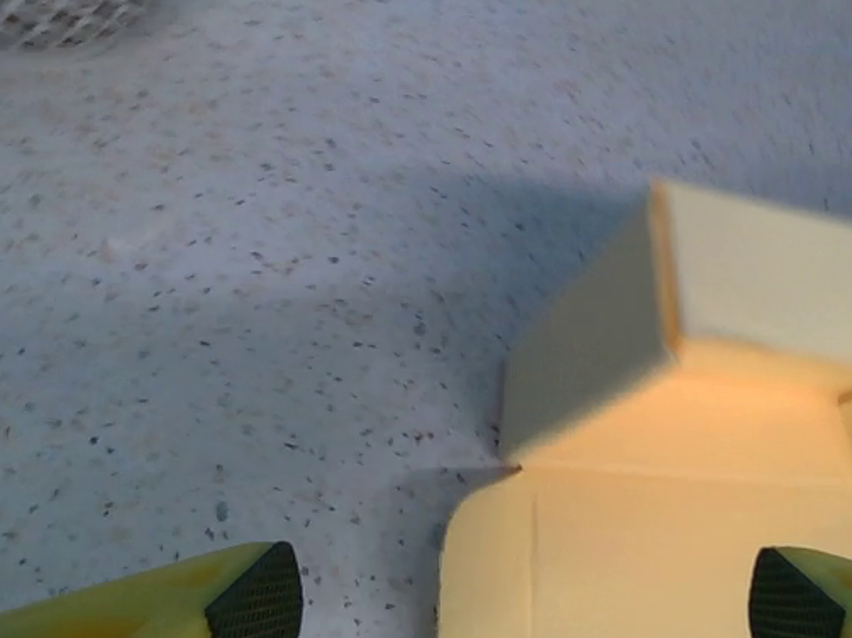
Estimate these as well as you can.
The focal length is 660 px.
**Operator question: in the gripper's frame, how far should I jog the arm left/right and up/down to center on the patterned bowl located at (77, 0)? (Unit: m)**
0.134 m left, 0.074 m up.

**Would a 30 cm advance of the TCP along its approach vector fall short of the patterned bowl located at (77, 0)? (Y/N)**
N

